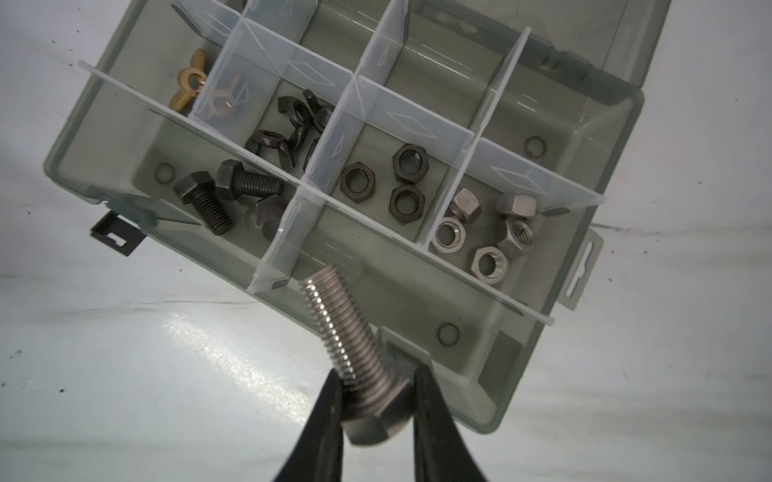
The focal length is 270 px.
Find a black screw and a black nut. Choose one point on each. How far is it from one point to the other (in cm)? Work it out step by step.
Black screw: pixel (194, 188), depth ≈ 18.1 cm
Black nut: pixel (411, 159), depth ≈ 19.5 cm
Gap in the image plane ≈ 14.8 cm
Depth gap = 19.5 − 18.1 = 1.4 cm
Distance = √(gap in the image plane² + depth gap²) = √(14.8² + 1.4²) = 14.9 cm
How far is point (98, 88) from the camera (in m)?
0.17
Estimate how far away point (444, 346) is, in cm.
19.1
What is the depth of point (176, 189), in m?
0.18
